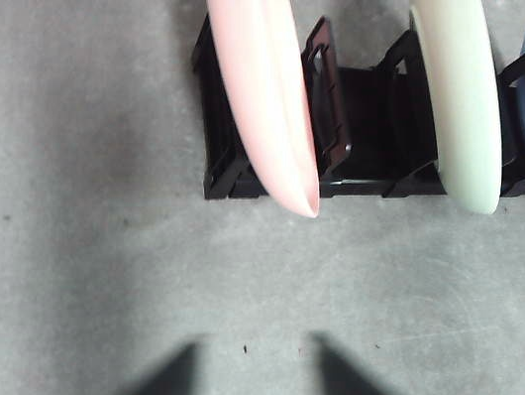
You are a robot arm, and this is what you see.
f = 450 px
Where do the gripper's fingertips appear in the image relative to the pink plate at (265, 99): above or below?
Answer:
below
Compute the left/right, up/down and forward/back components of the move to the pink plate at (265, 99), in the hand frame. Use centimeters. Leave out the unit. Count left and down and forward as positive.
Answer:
-0.3, -5.7, 13.3
